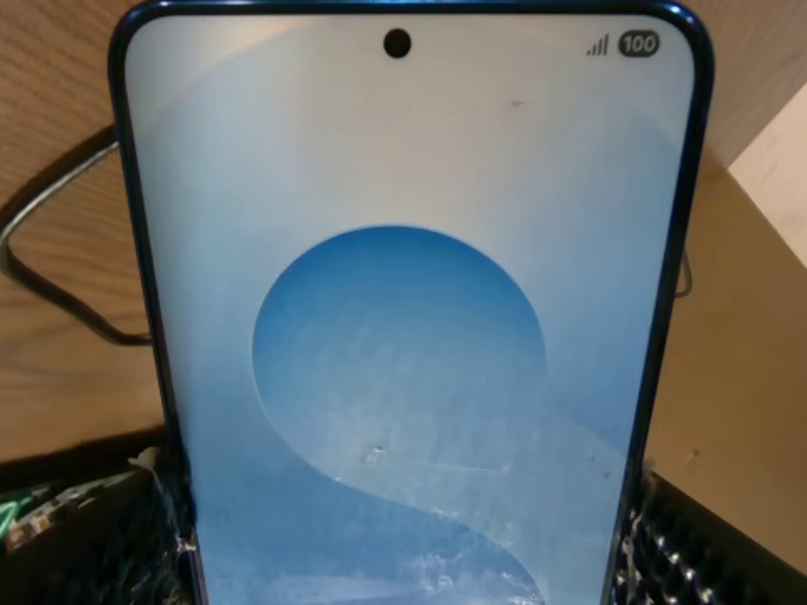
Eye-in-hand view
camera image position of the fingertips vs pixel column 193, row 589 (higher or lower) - Higher.
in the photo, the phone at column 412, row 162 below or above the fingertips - Above.
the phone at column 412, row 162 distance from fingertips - 5.7 cm.
